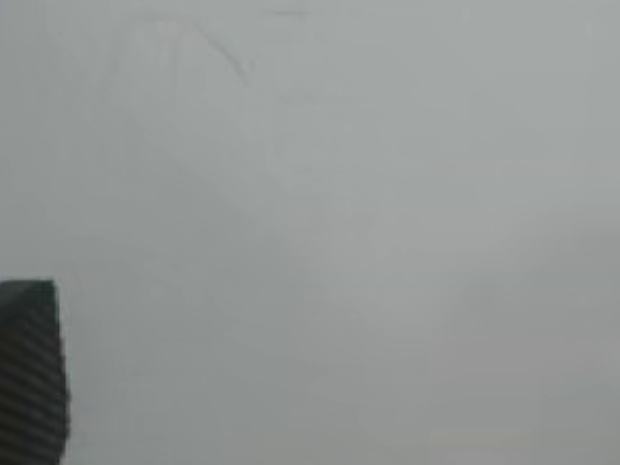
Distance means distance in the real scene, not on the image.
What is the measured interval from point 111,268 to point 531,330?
0.156m

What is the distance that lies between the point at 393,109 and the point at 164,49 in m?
0.103

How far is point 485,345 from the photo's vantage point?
1.287ft

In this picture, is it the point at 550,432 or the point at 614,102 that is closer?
the point at 550,432

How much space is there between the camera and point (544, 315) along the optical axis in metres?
0.395

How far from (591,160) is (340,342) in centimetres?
12.2

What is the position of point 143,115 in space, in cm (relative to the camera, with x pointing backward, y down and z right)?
(-45.6, -4.8, -6.7)

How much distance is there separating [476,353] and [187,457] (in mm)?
103

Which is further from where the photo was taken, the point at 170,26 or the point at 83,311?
the point at 170,26

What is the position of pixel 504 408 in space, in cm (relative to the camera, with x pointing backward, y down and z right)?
(-38.1, 6.0, 6.7)

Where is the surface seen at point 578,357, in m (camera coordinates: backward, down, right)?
(-0.386, 0.044, 0.094)

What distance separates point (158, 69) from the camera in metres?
0.467

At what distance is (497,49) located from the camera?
0.456 m

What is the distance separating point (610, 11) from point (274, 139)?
0.513 ft

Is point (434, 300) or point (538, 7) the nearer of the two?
point (434, 300)

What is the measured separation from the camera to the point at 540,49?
17.88 inches

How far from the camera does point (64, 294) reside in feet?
1.375

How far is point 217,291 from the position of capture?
1.356 ft

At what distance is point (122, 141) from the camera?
451 mm

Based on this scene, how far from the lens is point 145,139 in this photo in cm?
45.0

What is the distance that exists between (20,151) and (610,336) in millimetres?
240
